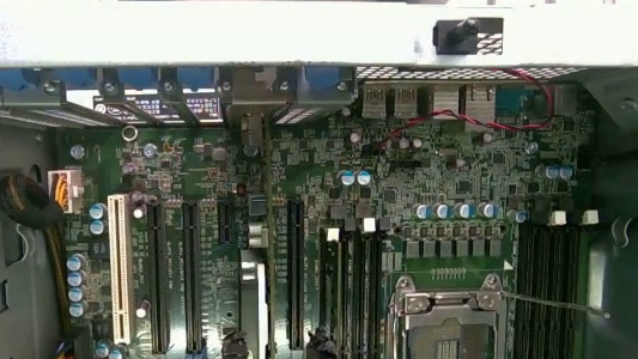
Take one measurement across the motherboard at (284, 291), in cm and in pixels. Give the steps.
Actual span ~ 27.0 cm
Opposite edges: (80, 323), (517, 256)
Span in the image = sqrt((517 - 80)**2 + (323 - 256)**2) = 442 px
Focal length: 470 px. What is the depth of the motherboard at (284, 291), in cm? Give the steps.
Distance = focal length * actual span / span in the image = 470 * 27.0 / 442 = 28.7 cm
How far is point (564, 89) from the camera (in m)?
0.26
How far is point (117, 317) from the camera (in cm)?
27.1
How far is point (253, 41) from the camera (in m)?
0.12
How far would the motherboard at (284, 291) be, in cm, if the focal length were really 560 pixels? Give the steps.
Distance = focal length * actual span / span in the image = 560 * 27.0 / 442 = 34.2 cm
